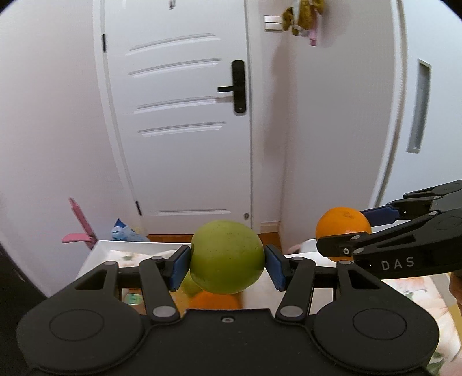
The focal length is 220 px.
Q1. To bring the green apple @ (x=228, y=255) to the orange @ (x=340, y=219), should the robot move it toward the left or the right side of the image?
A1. right

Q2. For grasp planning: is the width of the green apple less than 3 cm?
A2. nope

